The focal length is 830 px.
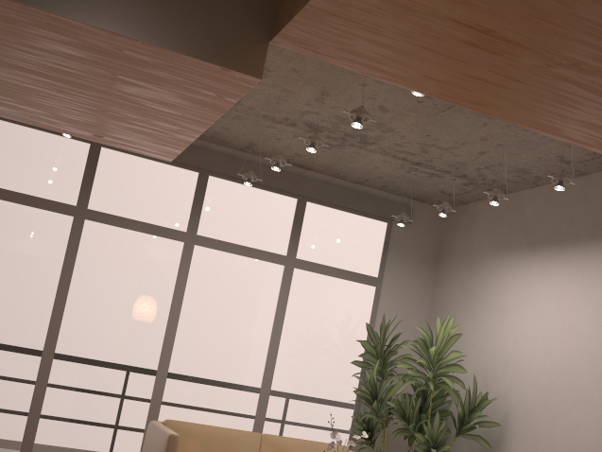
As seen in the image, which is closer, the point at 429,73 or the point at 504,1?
the point at 504,1

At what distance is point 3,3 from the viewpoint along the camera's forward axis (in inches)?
137

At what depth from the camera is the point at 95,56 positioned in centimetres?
389

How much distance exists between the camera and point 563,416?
6292 mm

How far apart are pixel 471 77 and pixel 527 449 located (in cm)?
400

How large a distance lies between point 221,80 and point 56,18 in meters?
0.74

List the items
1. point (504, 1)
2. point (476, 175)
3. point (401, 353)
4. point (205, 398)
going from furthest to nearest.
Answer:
point (401, 353)
point (205, 398)
point (476, 175)
point (504, 1)

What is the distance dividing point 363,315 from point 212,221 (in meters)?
1.82

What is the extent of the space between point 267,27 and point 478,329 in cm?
477

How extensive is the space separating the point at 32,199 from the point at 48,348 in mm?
1325

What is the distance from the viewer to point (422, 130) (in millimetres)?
6518

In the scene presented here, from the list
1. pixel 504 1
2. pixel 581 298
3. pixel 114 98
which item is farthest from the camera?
pixel 581 298

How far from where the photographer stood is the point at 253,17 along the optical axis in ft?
12.3

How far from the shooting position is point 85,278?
7692 millimetres

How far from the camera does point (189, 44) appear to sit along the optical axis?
12.0ft

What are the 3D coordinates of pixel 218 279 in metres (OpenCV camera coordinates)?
(-0.79, 0.52, 8.09)

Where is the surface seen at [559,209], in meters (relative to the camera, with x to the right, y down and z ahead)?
(2.21, -0.14, 7.03)

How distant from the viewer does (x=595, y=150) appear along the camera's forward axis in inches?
169

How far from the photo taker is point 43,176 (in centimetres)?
767

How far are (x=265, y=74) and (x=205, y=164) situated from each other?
89.8 inches

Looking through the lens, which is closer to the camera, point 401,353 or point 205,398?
point 205,398

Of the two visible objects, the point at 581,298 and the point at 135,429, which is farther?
the point at 135,429

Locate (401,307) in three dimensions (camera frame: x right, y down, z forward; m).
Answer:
(1.05, 0.86, 8.71)
